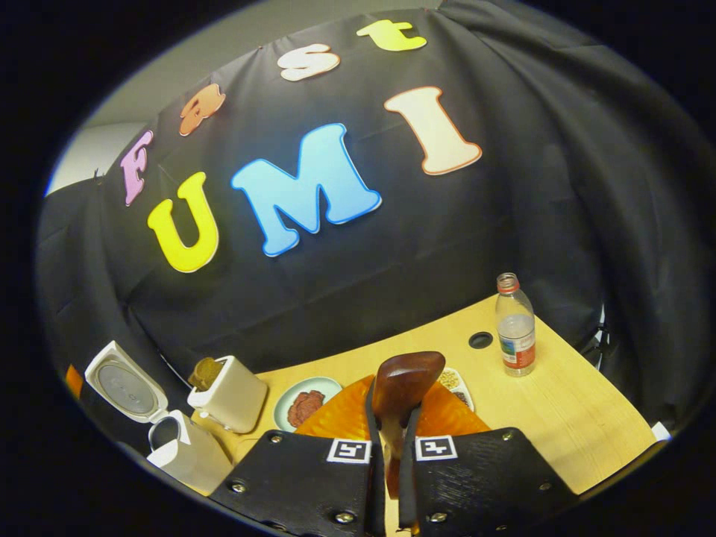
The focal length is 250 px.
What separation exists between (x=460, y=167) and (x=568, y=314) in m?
0.58

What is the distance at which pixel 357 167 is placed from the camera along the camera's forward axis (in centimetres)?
54.8

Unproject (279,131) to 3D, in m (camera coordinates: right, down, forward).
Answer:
(-0.230, -0.422, 0.532)

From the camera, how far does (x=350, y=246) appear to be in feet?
1.99

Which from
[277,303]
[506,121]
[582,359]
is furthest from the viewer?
[277,303]

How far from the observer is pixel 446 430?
0.07 m

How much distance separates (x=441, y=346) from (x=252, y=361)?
0.66 meters

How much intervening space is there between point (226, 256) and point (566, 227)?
95.6 centimetres

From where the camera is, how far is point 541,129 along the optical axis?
38.3cm

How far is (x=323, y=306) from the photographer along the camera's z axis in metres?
0.66

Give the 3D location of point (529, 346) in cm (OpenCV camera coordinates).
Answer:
(25.2, 13.3, 27.0)

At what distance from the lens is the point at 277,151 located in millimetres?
549

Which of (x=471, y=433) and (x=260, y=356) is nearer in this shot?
(x=471, y=433)

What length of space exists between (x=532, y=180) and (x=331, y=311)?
0.68 m

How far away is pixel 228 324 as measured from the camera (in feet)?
2.32

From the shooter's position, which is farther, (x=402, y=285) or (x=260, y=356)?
(x=260, y=356)

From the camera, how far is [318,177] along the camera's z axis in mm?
566

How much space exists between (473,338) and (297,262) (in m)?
0.49

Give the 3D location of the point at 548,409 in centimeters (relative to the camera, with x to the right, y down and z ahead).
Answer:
(27.4, 24.1, 20.8)

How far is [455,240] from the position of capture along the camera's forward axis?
56.3cm

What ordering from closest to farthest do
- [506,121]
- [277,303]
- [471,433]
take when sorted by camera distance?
[471,433]
[506,121]
[277,303]

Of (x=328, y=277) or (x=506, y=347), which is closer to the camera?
(x=506, y=347)

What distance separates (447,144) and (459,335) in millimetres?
531
